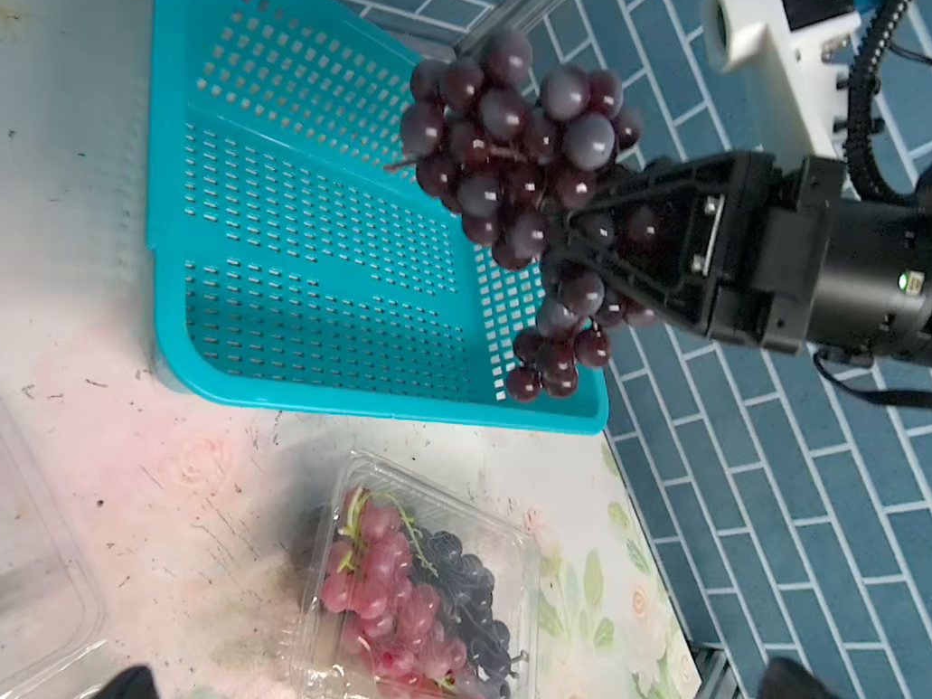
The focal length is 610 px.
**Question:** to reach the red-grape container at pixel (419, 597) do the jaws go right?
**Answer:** No

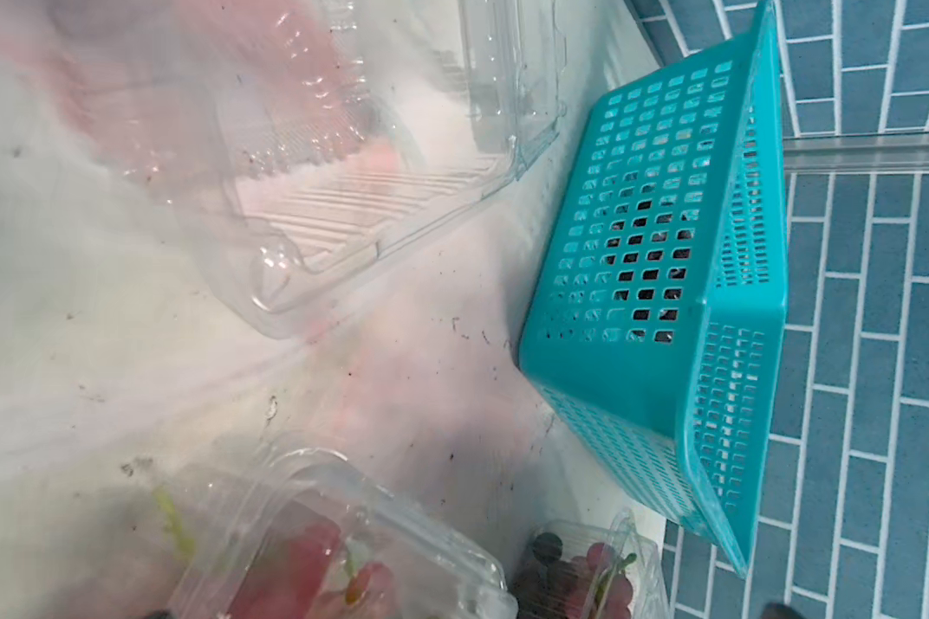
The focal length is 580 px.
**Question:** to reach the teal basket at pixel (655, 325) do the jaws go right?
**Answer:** Yes

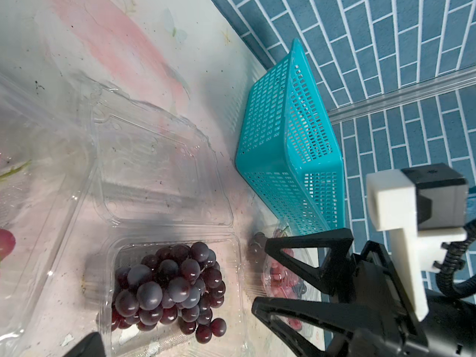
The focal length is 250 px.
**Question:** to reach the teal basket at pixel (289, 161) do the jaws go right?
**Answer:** Yes

